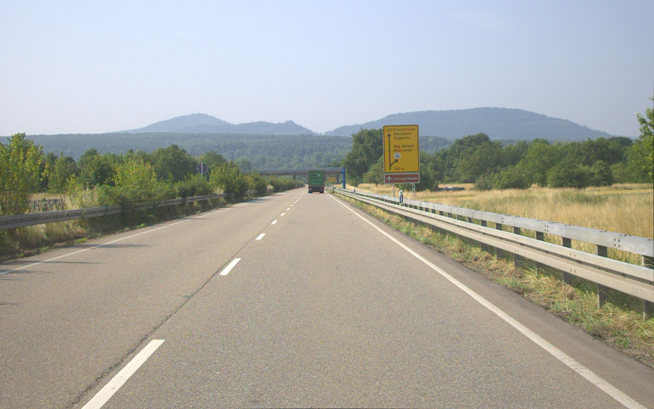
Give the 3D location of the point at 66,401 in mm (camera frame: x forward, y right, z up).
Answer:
(8183, -1811, -1398)

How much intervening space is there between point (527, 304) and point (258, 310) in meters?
3.35

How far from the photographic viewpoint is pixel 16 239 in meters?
26.4

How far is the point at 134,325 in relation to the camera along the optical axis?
40.7 ft

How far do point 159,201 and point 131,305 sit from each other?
34140 millimetres

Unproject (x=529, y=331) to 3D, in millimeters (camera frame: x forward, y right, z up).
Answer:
(11905, 2083, -1331)

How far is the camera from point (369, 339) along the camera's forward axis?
447 inches

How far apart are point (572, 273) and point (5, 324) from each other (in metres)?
7.92

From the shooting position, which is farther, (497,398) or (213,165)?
(213,165)

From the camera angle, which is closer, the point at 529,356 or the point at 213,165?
the point at 529,356

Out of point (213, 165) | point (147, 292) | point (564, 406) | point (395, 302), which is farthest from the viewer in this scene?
point (213, 165)

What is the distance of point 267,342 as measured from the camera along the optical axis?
36.5 ft

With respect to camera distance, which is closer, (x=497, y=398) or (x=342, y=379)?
(x=497, y=398)

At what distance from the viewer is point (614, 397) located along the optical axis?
8.32 metres

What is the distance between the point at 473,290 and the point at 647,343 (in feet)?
16.1

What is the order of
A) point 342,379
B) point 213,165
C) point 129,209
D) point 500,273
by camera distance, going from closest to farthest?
1. point 342,379
2. point 500,273
3. point 129,209
4. point 213,165

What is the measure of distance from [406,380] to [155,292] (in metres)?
7.60

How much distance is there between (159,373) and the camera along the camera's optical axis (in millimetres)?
9407

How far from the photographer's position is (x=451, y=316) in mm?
13338

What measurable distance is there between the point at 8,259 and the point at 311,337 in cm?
1313

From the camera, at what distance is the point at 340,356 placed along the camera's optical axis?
33.5 feet

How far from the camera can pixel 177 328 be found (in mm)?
12090

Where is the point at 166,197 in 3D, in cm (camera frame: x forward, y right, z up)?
(5118, -693, 12)
